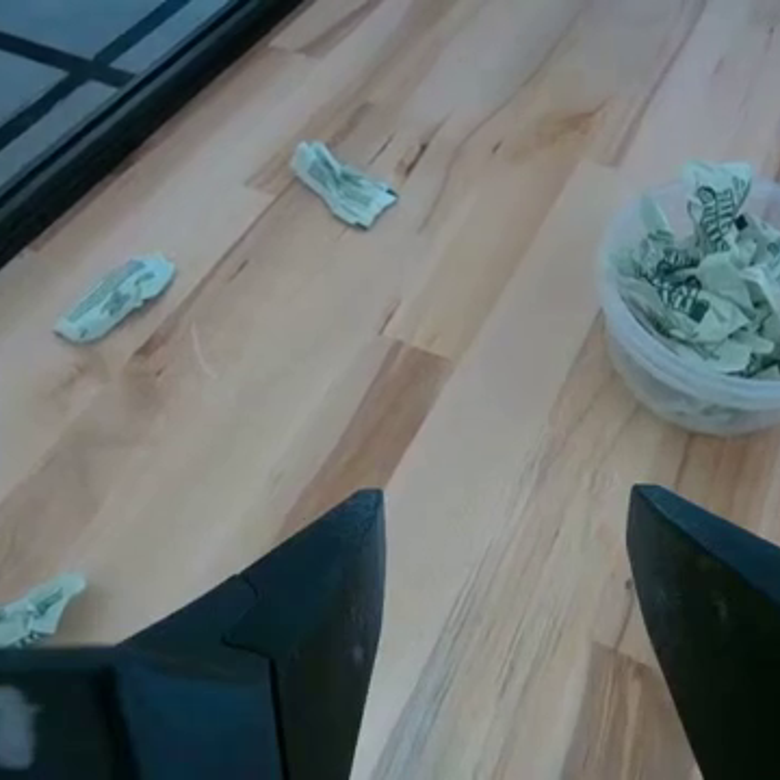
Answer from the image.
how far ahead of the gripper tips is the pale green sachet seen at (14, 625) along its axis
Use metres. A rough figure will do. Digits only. 0.09
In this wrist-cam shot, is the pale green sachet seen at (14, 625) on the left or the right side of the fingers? left
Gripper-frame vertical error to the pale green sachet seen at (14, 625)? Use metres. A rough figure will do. 0.09 down
